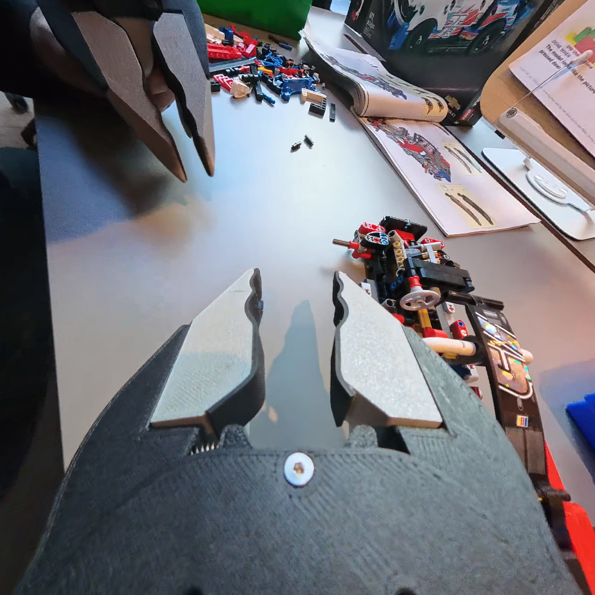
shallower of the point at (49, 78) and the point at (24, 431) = point at (24, 431)
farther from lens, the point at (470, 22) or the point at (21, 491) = point at (470, 22)
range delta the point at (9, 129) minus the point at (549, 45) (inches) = 29.8
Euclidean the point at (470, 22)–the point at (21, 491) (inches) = 32.6
